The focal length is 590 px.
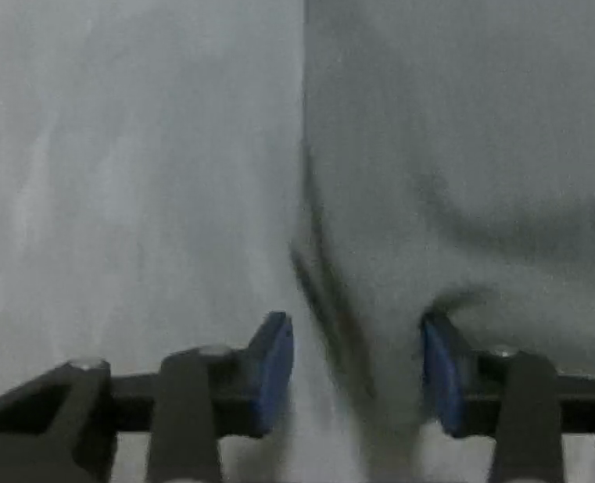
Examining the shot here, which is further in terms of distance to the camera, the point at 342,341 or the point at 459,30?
the point at 459,30

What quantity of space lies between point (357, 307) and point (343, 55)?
131 mm

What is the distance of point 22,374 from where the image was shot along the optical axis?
17.5cm

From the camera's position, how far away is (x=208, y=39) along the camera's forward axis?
0.859 feet

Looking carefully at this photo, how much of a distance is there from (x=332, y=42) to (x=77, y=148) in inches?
5.04

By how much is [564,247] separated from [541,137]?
2.34 inches

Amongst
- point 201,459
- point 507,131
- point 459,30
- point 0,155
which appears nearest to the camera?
point 201,459

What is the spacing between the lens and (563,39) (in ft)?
0.982

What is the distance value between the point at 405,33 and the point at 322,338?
0.525ft

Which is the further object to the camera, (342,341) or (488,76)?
(488,76)

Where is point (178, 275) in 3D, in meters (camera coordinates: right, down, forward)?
(-0.042, 0.012, 0.202)

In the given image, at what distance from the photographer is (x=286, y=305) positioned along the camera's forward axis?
0.203m

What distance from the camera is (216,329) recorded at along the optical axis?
19.4 centimetres

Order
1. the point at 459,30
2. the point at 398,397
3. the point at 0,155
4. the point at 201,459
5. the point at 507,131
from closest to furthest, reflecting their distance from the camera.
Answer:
the point at 201,459 → the point at 398,397 → the point at 0,155 → the point at 507,131 → the point at 459,30

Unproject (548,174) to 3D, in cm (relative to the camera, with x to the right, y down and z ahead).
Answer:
(10.8, -2.8, 23.5)

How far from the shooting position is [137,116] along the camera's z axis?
0.233 meters

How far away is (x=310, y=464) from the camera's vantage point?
177 mm

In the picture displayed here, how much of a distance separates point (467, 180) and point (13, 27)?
223 mm

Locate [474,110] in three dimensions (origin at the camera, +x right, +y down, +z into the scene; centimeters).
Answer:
(7.9, -5.9, 25.0)

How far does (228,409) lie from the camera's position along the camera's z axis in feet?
0.326

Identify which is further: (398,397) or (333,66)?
(333,66)

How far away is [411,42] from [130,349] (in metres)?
0.191

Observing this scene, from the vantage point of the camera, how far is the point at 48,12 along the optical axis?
0.256m
